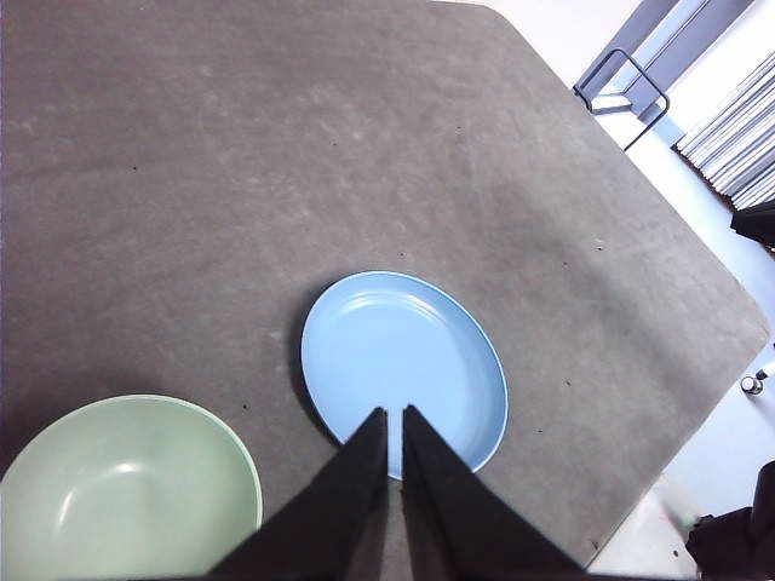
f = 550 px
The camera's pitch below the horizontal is 46 degrees.
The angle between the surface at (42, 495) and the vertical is 38 degrees.
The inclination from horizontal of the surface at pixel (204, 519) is 24 degrees.
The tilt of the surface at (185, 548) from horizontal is 18 degrees.
